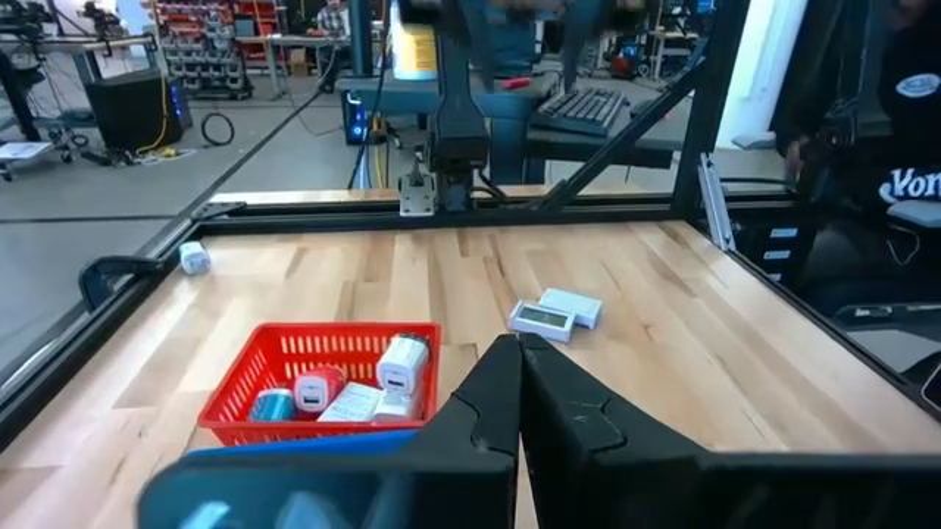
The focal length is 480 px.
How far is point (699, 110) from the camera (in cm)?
66.7
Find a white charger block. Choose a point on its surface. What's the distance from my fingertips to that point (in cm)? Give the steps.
Where the fingertips would meet: at (518, 351), depth ≈ 11.0 cm
White charger block: at (560, 300), depth ≈ 51.1 cm
Ahead = object depth - fingertip depth = 51.1 - 11.0 = 40.1 cm
Right of the fingertips ≈ 8.2 cm
Down from the fingertips ≈ 1.5 cm
Distance = √(ahead² + right² + down²) = √(40.1² + 8.2² + 1.5²) = 41.0 cm
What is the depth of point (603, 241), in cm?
66.9
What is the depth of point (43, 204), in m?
2.800
